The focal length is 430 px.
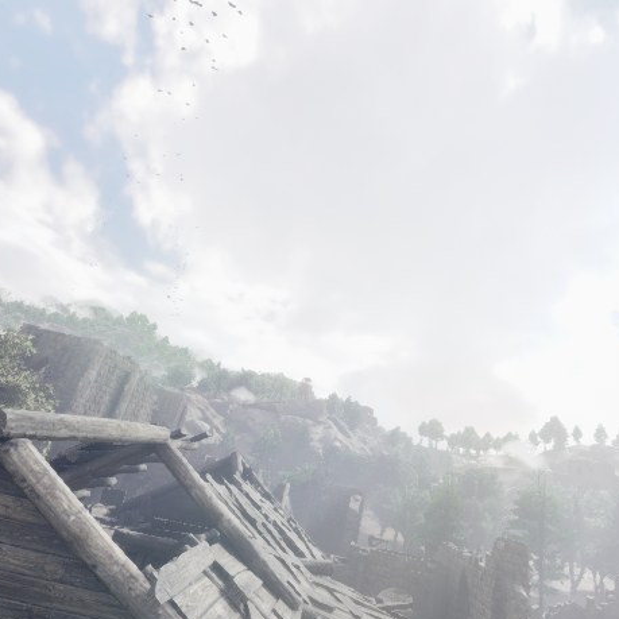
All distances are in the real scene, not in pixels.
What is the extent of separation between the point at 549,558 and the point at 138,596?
4182 cm

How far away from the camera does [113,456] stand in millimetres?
11161

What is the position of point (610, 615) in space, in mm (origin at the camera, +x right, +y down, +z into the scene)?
(20499, 20937, 26774)

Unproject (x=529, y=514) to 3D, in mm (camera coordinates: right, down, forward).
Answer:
(20548, 19218, 37572)

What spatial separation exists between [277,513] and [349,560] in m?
10.2

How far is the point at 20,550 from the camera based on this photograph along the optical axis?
21.0 ft

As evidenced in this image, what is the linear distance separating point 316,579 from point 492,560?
861 cm

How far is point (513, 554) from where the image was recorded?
16.4 m

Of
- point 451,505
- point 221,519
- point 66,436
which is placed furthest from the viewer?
point 451,505

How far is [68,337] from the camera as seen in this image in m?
32.7

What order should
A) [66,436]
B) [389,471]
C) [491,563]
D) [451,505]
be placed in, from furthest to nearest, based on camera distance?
[389,471]
[451,505]
[491,563]
[66,436]

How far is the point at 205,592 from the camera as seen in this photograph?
282 inches

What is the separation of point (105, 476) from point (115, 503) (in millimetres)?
4977

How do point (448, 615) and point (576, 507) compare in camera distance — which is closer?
point (448, 615)

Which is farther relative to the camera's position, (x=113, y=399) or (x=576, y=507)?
(x=576, y=507)

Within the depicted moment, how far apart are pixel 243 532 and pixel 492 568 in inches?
476

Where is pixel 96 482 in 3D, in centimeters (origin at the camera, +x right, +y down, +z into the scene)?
(-658, 554, 1445)

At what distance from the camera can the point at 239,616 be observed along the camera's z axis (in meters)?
7.41

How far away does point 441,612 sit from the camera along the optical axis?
74.3 feet

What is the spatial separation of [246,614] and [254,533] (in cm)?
420

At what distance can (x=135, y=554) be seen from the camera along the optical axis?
53.8 ft

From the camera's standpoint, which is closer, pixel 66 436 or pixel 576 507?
pixel 66 436

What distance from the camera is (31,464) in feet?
21.7
